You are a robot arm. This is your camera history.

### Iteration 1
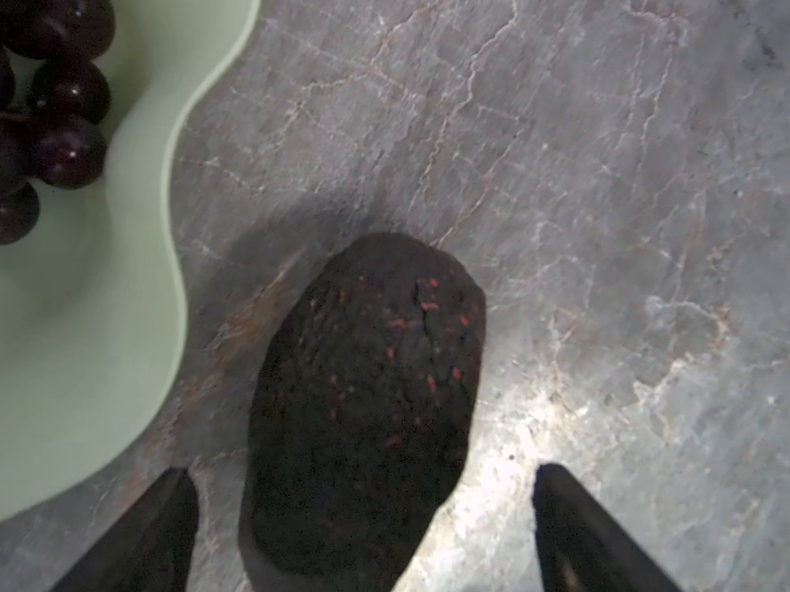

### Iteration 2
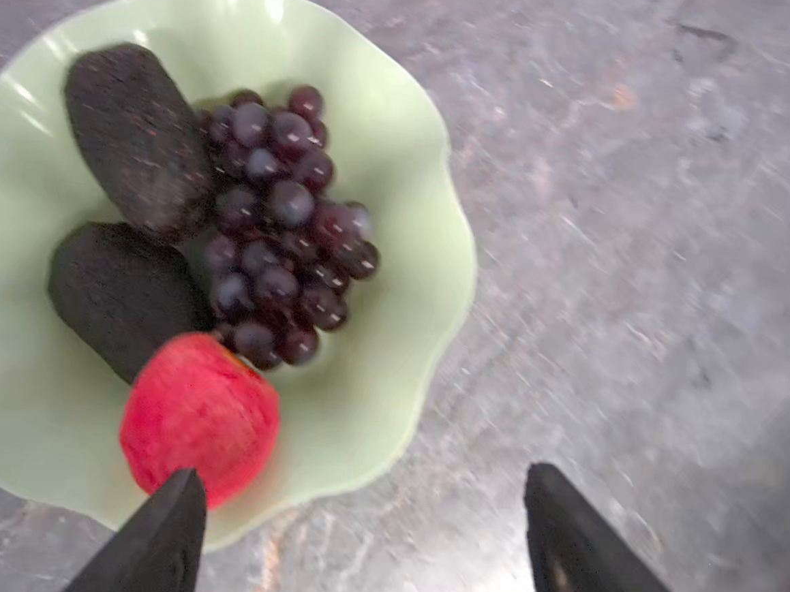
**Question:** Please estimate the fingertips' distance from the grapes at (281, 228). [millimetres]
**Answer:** 120 millimeters

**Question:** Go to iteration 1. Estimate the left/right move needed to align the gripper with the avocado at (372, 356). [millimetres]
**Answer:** 5 millimeters right

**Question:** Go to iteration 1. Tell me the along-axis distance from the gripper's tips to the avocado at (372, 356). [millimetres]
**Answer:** 12 millimeters

